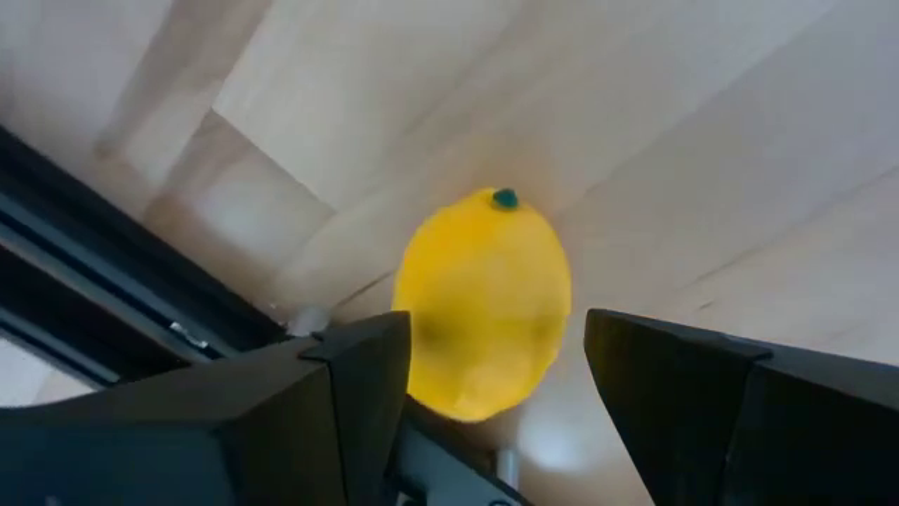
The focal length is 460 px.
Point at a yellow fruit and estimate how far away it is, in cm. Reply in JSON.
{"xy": [482, 293], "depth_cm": 11.0}
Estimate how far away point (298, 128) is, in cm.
13.2
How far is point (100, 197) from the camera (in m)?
0.154
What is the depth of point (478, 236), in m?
0.113
